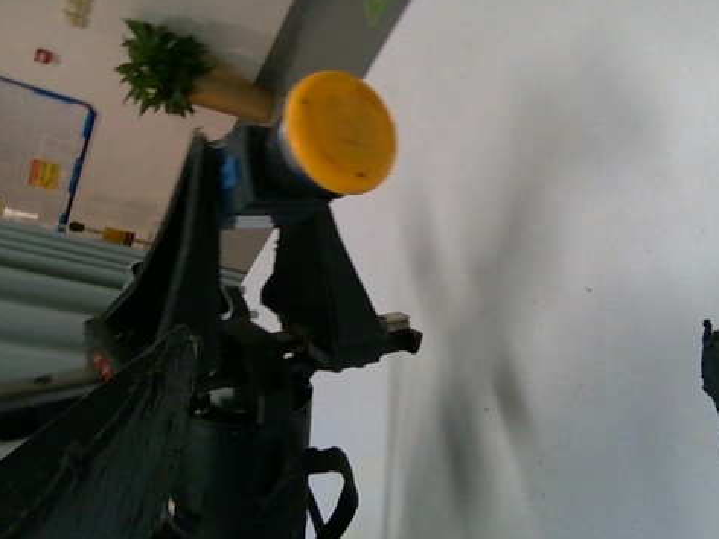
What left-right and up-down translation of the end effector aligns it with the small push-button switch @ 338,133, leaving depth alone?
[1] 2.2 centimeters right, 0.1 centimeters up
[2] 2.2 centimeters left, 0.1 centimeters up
2
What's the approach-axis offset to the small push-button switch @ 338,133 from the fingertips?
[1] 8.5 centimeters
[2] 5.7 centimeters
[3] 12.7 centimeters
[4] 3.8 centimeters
1
